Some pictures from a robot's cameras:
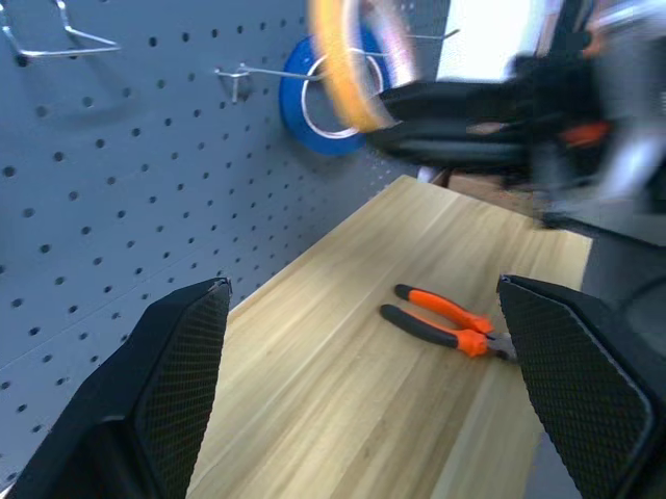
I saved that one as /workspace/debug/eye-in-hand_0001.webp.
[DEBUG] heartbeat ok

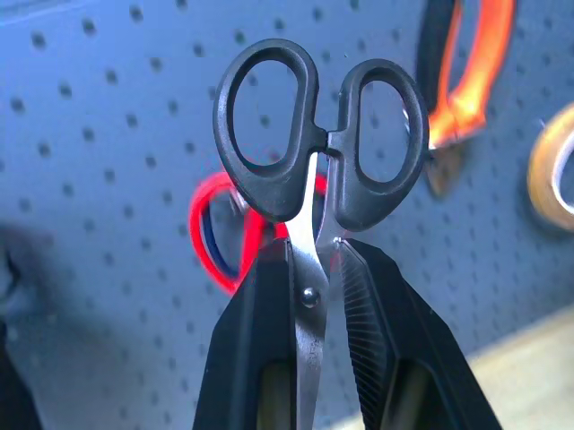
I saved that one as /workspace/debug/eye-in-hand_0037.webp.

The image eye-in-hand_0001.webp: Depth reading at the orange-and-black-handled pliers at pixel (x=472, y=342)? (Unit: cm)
Approx. 38cm.
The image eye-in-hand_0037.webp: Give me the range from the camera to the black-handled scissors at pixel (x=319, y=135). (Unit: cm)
Approx. 10cm.
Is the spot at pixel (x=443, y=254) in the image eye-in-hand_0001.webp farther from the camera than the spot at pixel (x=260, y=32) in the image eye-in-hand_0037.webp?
Yes.
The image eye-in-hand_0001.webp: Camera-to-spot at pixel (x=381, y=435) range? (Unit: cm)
Approx. 32cm.
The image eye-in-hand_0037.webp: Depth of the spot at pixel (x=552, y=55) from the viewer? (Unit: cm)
Approx. 25cm.
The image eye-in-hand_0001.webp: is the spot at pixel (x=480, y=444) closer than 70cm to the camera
Yes.
